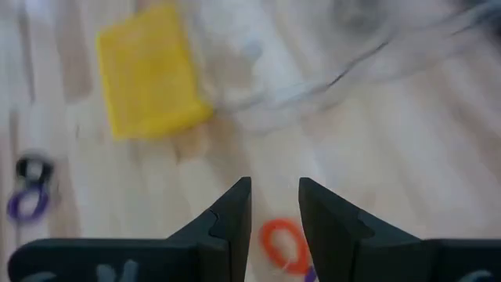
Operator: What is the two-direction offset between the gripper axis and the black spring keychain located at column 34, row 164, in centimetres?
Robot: 30.0 cm left / 8.9 cm down.
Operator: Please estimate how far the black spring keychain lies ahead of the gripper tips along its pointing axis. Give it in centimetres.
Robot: 20.6 cm.
